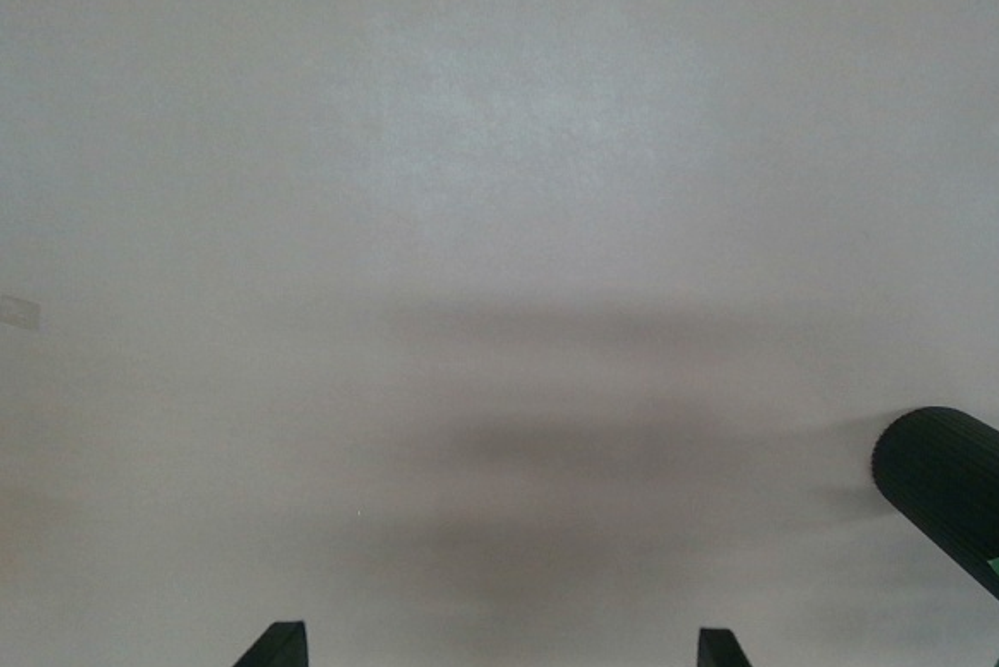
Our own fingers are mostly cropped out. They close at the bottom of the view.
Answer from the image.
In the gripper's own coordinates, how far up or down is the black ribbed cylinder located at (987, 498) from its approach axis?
Down by 1.4 in.
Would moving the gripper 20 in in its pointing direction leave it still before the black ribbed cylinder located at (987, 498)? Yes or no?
No.
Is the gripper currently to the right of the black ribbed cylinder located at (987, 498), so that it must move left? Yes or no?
No.
